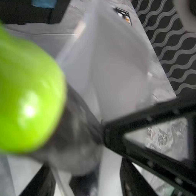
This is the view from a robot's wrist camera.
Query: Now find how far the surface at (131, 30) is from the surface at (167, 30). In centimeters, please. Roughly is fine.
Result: 17 centimeters.
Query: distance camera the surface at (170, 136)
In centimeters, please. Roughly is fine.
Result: 46 centimeters.
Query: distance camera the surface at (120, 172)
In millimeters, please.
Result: 97 millimeters.
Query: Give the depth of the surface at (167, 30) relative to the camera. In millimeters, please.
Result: 541 millimeters.
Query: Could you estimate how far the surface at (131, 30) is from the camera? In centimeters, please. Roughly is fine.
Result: 48 centimeters.
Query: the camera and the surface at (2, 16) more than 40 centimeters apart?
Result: No.
